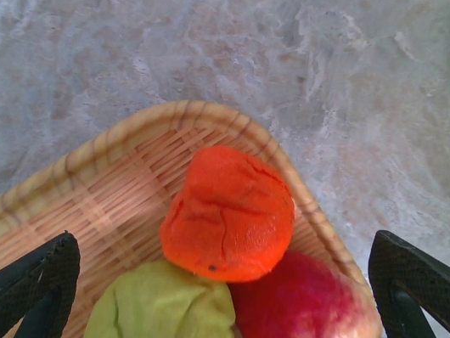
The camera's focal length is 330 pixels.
### With x set to the green fruit @ (x=160, y=312)'s center column, would img[:, x:] contain the dark red fruit @ (x=301, y=303)'s center? Format: JSON
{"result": "yes"}

### If the camera pans left, does the dark red fruit @ (x=301, y=303) leave the frame earlier or later than whatever is at the centre right now? Format: JSON
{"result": "earlier"}

### Reading the picture upward from its lower edge, which comes last, the dark red fruit @ (x=301, y=303) or the orange fruit @ (x=227, y=214)? Format: JSON
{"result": "the orange fruit"}

### Would tapping the woven plate @ (x=119, y=177) from the left move it closer to the middle of the image? Format: JSON
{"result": "yes"}

